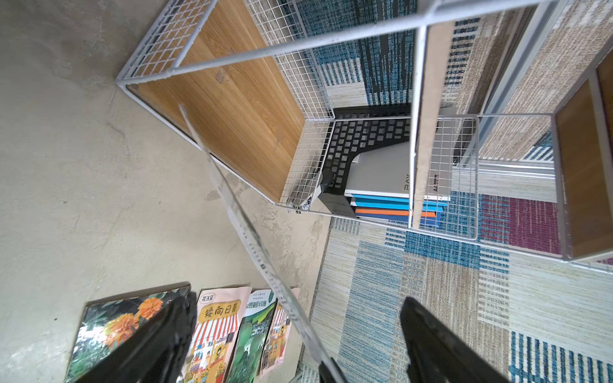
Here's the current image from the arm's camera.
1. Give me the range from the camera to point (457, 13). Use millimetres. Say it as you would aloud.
seventy-seven millimetres
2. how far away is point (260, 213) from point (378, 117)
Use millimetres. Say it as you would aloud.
four hundred thirty-five millimetres
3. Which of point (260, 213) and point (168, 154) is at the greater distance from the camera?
point (260, 213)
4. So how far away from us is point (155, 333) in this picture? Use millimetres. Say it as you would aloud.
seventy millimetres
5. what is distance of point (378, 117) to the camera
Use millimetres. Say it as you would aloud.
six hundred twelve millimetres
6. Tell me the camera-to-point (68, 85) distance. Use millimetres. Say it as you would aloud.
one hundred sixty-nine millimetres
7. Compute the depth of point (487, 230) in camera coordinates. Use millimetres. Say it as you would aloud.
six hundred twenty-five millimetres
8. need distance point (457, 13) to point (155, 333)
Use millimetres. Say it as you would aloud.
one hundred forty-six millimetres
